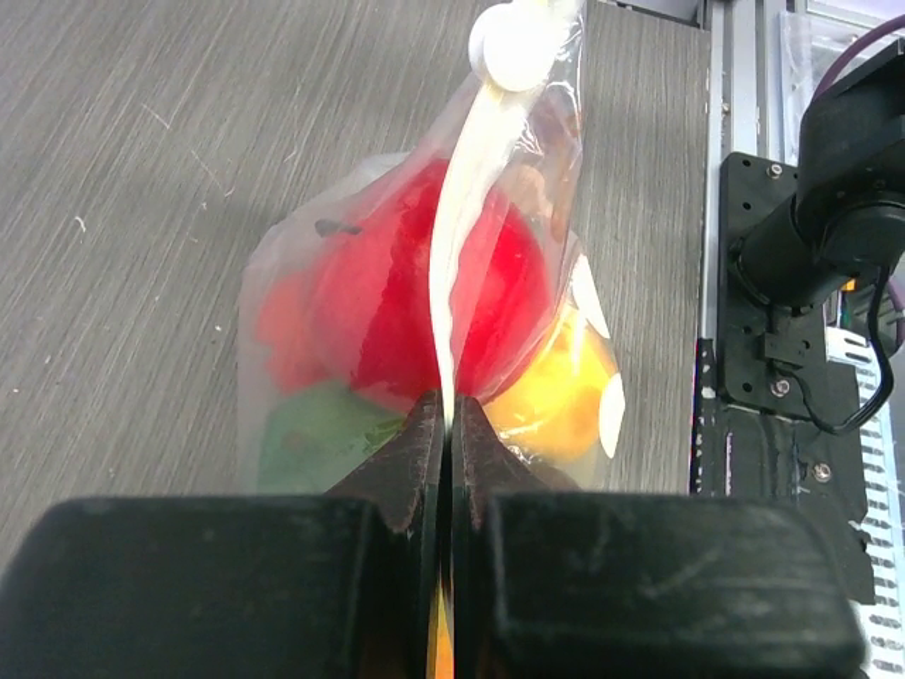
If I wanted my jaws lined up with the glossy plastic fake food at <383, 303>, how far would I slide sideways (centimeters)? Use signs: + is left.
1.8

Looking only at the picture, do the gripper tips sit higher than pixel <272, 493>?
yes

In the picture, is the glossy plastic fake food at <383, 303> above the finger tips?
yes

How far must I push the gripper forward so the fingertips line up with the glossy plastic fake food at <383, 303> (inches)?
1.2

